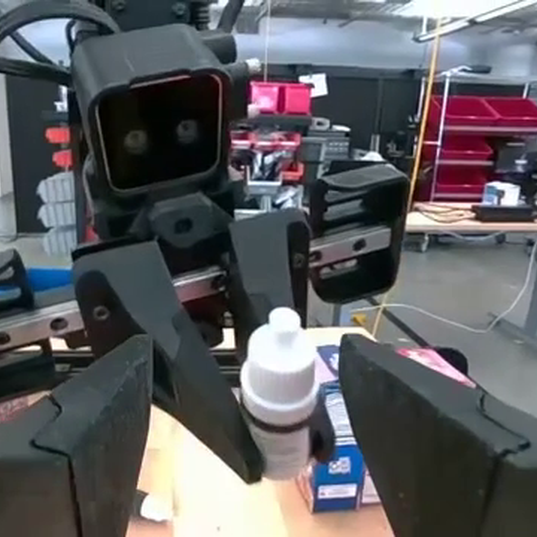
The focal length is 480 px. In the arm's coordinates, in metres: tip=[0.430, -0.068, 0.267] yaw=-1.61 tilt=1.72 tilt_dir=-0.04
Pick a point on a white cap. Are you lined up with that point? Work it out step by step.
White cap: at (278, 346)
Spot straight below the gripper: (242, 379)
Error right in the image ≈ 0.006 m
Error up in the image ≈ -0.008 m, after correcting for the viewing angle (in raw pixels, the point is above the landing spot)
Image right, in the arm's axes = (cos(yaw), sin(yaw)) = (cos(-1.61), sin(-1.61)) = (-0.039, -0.999)
Image up, in the arm's axes = (-sin(yaw), cos(yaw)) = (0.999, -0.039)
Move = error right × image right + error up × image up = 0.006 × (-0.039, -0.999) + (-0.008) × (0.999, -0.039) = (-0.008, -0.006) m
Goal = tip + move = (0.430, -0.068) + (-0.008, -0.006) = (0.422, -0.074) m
Length of the move = √((-0.008)² + (-0.006)²) = 0.010 m
Lined up (within 0.02 m)? 0.010 < 0.02, so yes
